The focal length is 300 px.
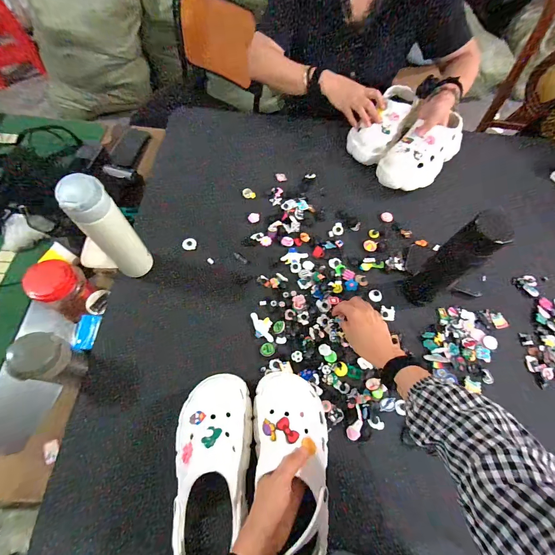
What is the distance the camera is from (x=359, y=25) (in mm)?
741

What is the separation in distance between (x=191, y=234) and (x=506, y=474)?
0.622 metres

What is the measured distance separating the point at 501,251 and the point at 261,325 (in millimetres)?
574

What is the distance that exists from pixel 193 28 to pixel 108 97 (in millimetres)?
759

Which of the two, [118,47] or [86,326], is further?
[118,47]

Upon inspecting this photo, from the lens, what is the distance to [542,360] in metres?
0.568

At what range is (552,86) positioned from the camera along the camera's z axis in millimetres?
1125

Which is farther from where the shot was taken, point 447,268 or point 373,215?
point 373,215

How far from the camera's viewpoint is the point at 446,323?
599 millimetres

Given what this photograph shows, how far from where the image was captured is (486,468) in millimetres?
275

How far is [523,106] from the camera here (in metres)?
1.253

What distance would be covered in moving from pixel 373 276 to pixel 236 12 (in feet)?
4.076

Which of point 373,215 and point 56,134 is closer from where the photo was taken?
point 373,215

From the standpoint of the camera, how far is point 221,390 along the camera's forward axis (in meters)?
0.449

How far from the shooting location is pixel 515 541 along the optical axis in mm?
238

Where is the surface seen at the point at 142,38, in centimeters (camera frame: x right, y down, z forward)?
(-70.8, -125.6, 155.8)

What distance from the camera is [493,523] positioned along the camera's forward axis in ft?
0.832

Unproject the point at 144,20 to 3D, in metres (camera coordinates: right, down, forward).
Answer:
(-0.682, -1.319, 1.521)

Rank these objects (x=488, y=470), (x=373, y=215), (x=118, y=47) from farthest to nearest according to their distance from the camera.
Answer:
(x=118, y=47), (x=373, y=215), (x=488, y=470)

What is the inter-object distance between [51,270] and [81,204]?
24.6 centimetres

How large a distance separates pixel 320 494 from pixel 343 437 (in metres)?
0.121

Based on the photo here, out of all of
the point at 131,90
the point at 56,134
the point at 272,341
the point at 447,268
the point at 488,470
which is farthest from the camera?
the point at 131,90

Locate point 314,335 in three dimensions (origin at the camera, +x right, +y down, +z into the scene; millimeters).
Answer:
(70, 110, 568)
